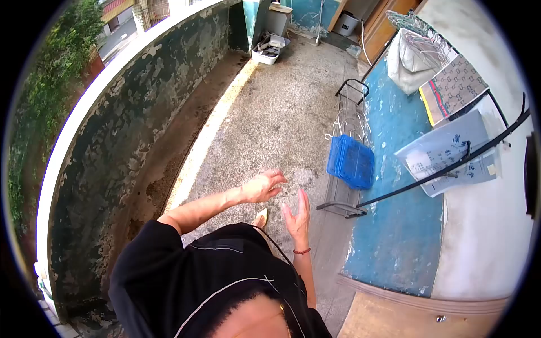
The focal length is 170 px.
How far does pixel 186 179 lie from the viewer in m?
1.357

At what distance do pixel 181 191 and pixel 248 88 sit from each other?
4.194 ft

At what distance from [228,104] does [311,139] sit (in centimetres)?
92.7

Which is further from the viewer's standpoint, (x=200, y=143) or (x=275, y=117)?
(x=275, y=117)

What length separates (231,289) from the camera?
0.589 ft

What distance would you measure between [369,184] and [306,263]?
1.217 m

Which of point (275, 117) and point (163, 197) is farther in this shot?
point (275, 117)

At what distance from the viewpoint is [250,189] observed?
1.392 ft

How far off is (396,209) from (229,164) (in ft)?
4.518

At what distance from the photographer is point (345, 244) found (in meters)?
1.421

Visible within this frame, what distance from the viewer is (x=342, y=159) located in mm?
1333

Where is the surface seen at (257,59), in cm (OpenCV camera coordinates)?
(-21.9, -151.6, 190.4)

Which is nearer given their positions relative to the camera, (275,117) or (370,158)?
(370,158)

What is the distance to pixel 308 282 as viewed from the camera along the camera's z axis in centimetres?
41.8

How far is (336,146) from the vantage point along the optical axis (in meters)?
1.367

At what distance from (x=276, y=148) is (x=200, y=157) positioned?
27.37 inches

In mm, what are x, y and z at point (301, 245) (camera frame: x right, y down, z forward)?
(75, 190, 441)

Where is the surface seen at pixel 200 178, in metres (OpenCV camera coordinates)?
(-0.620, 0.026, 1.390)

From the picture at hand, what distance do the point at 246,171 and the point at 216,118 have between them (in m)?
0.623

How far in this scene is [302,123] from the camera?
1.762m

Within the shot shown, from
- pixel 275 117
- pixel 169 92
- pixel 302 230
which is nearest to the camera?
pixel 302 230

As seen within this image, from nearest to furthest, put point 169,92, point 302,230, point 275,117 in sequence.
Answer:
point 302,230 → point 169,92 → point 275,117

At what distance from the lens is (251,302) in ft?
0.572
